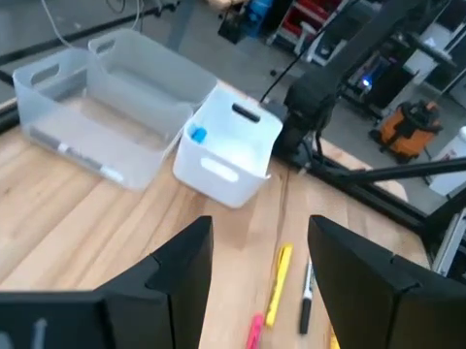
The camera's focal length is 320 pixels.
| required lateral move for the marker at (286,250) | right |
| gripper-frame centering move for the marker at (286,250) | 2.5 in to the right, then 7.9 in down |
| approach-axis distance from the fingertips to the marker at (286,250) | 11.7 in |
